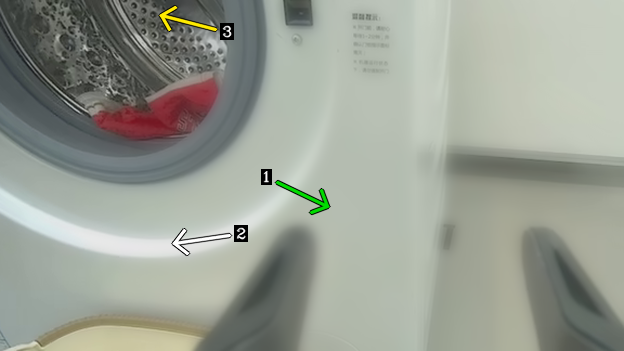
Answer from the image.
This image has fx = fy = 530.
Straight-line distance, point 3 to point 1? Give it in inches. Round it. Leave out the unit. 21
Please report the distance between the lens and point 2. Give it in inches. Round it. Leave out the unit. 22
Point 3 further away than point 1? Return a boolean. true
